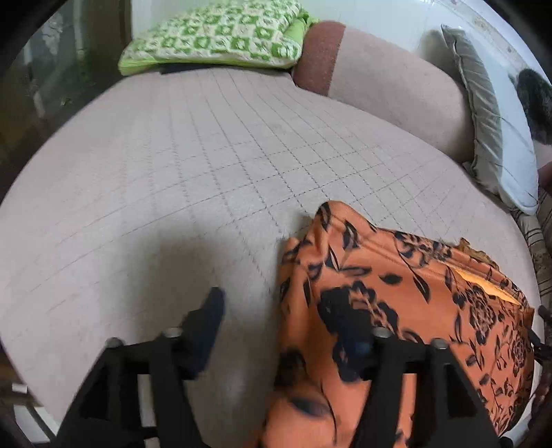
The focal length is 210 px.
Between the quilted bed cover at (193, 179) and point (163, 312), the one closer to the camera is point (163, 312).
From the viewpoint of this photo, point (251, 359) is 14 centimetres away.
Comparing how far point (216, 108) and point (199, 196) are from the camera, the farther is point (216, 108).
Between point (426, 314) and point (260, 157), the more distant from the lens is point (260, 157).
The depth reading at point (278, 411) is 9 centimetres.
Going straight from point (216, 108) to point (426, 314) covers 41 centimetres.
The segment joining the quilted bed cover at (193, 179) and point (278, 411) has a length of 23 centimetres.
